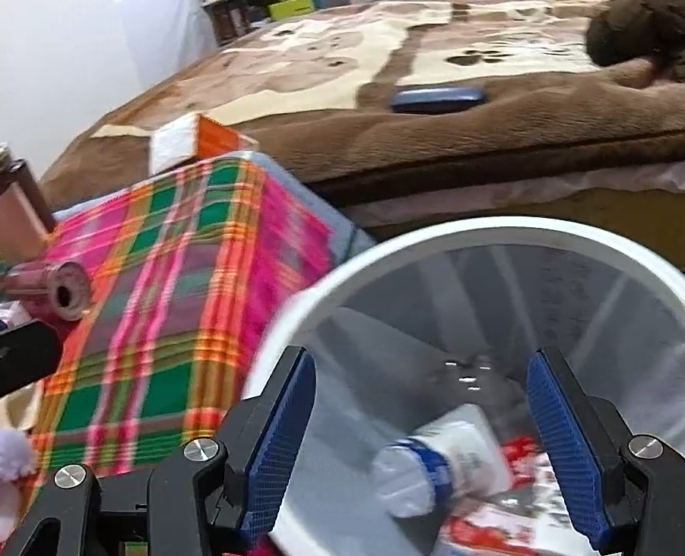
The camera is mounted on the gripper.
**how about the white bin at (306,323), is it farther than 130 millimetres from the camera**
Yes

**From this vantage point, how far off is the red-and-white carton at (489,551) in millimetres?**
215

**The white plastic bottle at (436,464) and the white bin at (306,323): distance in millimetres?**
109

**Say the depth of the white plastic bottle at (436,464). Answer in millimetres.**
242

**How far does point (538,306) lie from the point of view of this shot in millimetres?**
304

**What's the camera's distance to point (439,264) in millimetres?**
304

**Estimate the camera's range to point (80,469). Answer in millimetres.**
74

